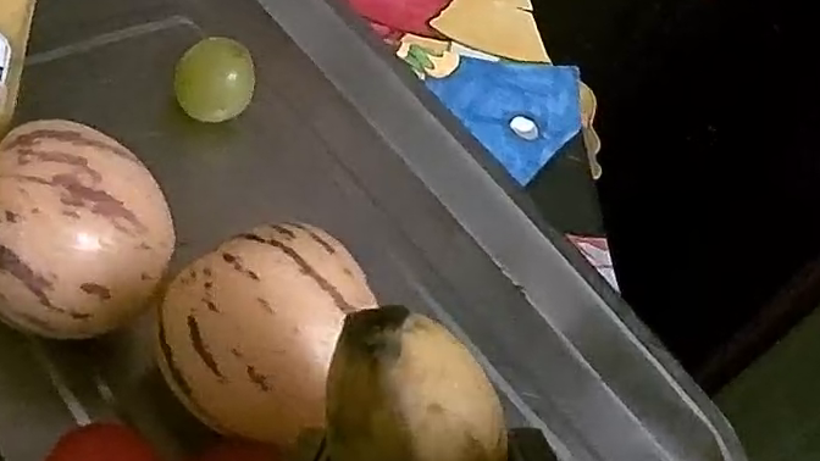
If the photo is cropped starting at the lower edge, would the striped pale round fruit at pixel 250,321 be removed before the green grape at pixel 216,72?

Yes.

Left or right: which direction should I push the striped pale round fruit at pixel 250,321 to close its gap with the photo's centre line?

Right.

